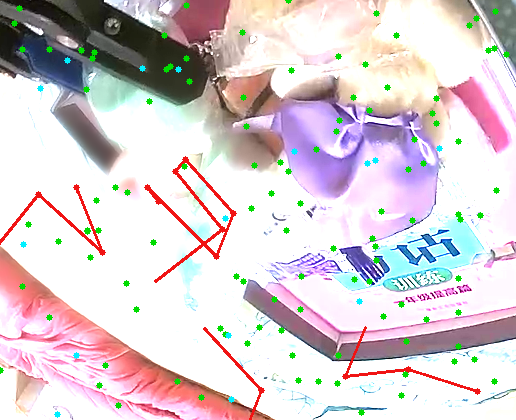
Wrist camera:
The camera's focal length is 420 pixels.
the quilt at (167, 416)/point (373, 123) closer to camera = Point (373, 123)
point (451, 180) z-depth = 160 mm
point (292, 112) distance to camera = 131 mm
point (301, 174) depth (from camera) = 129 mm
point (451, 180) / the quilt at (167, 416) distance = 744 mm
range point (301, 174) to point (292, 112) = 20 mm
